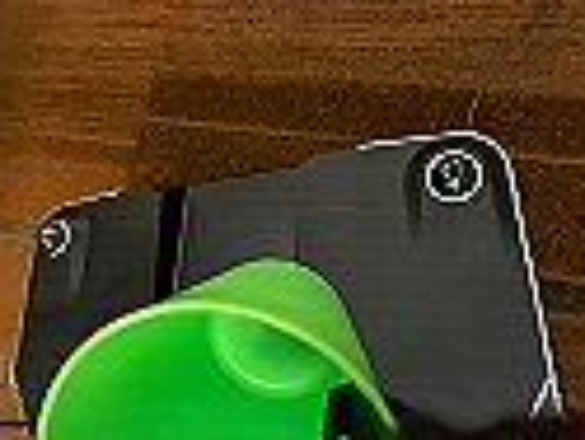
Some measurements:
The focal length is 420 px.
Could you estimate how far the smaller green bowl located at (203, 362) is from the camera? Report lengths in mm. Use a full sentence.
The depth of the smaller green bowl located at (203, 362) is 172 millimeters.
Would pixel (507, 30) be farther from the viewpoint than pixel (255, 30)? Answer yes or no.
no
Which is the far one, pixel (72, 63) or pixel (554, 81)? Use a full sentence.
Comparing pixel (554, 81) and pixel (72, 63), the more distant object is pixel (72, 63).
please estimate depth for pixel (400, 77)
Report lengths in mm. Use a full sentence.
From the viewpoint of this photo, pixel (400, 77) is 736 millimeters away.
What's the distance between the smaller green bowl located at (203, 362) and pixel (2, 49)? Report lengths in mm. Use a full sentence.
From the smaller green bowl located at (203, 362) to pixel (2, 49) it is 1351 millimeters.
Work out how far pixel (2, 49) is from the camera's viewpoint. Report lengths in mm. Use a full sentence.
Seen from the camera, pixel (2, 49) lies at a depth of 1161 millimeters.
